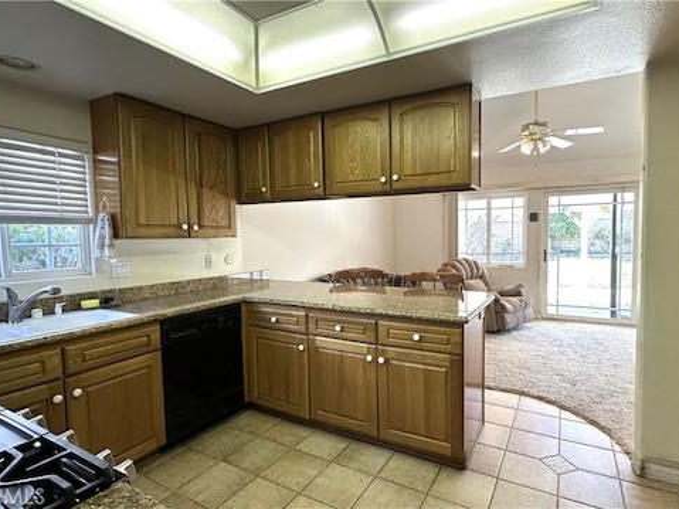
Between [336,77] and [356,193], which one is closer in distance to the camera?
[336,77]

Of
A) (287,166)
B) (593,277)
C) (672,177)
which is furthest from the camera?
(593,277)

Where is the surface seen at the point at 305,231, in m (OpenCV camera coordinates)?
(-0.37, -0.26, 4.50)

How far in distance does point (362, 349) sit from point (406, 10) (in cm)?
180

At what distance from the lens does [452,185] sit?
2220mm

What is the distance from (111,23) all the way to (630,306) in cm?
618

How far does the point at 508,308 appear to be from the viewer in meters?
4.72

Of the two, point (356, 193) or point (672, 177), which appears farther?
point (356, 193)

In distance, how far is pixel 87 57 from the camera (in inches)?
76.4

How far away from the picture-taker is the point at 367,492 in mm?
1929

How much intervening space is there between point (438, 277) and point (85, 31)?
311cm

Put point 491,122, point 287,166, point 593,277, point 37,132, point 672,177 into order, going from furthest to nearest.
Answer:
point 593,277 > point 491,122 > point 287,166 > point 37,132 > point 672,177

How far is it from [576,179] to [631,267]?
1425mm

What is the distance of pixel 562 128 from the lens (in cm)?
431

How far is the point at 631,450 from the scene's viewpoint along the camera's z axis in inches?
83.0

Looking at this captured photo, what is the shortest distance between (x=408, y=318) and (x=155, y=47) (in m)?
1.81

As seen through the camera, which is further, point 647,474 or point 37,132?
point 37,132

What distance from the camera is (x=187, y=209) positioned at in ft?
9.32

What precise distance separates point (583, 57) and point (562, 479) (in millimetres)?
2172

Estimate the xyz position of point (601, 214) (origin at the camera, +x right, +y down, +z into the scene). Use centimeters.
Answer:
(370, -56, 505)

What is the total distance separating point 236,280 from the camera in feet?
11.3

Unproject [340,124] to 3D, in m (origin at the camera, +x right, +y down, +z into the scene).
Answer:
(0.02, -0.90, 2.65)

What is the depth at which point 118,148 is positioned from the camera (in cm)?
245
